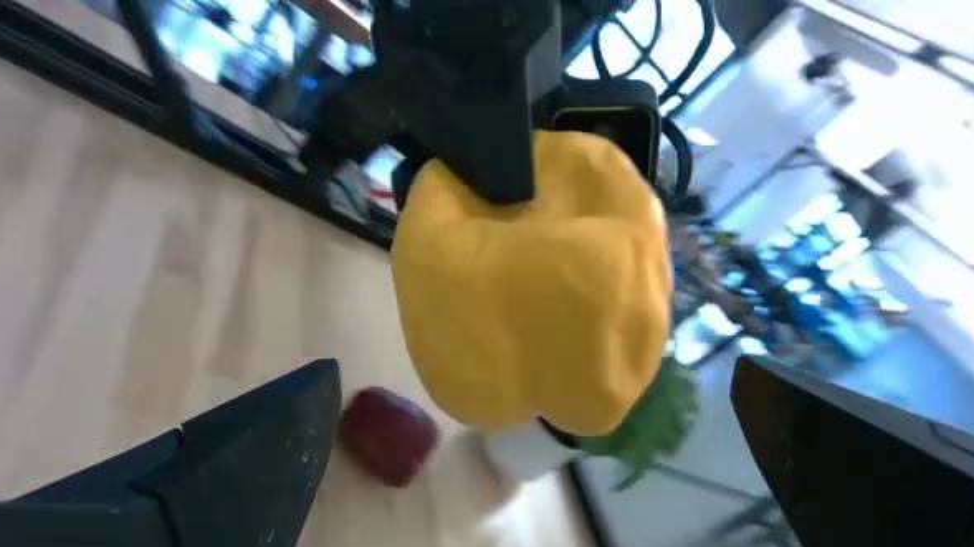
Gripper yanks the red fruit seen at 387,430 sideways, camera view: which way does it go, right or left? right
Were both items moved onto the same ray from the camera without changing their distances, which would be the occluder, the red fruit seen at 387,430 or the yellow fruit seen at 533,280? the yellow fruit
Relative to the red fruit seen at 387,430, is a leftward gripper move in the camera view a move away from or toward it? toward
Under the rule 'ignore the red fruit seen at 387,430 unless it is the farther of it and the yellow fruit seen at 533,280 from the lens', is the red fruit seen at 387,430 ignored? no
